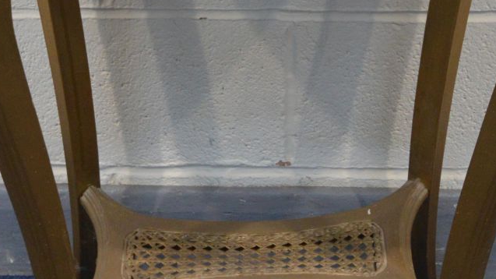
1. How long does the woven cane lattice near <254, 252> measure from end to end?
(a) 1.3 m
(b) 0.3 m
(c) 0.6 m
(b)
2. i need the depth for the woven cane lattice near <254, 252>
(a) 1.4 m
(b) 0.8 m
(a)
